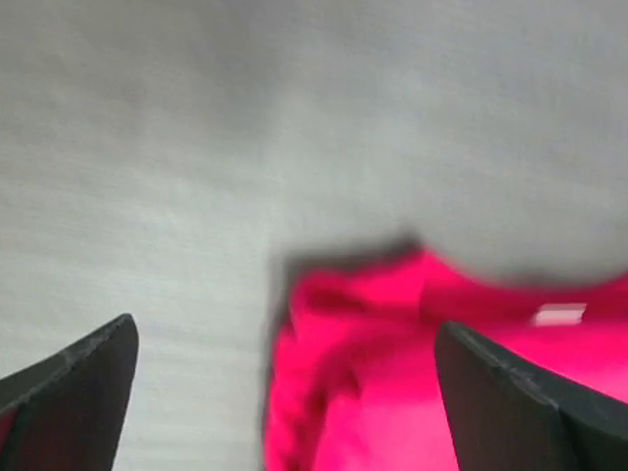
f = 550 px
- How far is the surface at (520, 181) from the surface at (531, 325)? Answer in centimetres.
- Going straight from the surface at (520, 181) to the surface at (531, 325) covers 7.5 cm.
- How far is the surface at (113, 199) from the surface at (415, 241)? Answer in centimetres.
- Going straight from the surface at (113, 199) to the surface at (415, 241) covers 13.3 cm.
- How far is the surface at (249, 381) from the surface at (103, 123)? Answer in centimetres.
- Going straight from the surface at (249, 381) to the surface at (103, 123) covers 13.9 cm.
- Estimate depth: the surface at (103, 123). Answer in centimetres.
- The estimated depth of the surface at (103, 123) from the camera is 19.8 cm.
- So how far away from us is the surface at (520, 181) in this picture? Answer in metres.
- The depth of the surface at (520, 181) is 0.255 m.
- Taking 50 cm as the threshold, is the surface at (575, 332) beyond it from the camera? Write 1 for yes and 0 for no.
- 0
